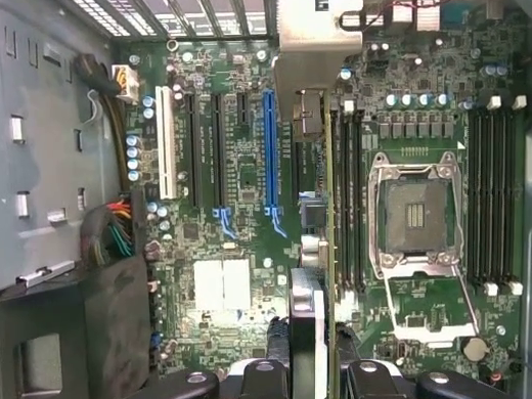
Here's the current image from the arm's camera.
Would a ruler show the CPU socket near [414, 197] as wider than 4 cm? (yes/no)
Yes.

